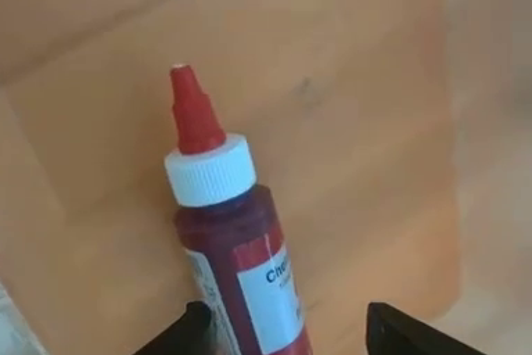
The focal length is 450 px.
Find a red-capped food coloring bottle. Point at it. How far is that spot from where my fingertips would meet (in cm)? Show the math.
Where the fingertips would meet: at (291, 316), depth: about 10.9 cm
Red-capped food coloring bottle: at (226, 215), depth: about 14.0 cm
Forward = object depth - fingertip depth = 14.0 - 10.9 = 3.1 cm
Right of the fingertips: about -1.7 cm
Down from the fingertips: about -2.6 cm
Total distance = sqrt(forward^2 + right^2 + down^2) = sqrt(3.1^2 + (-1.7)^2 + (-2.6)^2) = 4.4 cm
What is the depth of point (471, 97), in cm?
20.3
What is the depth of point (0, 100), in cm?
13.5
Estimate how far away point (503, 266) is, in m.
0.257
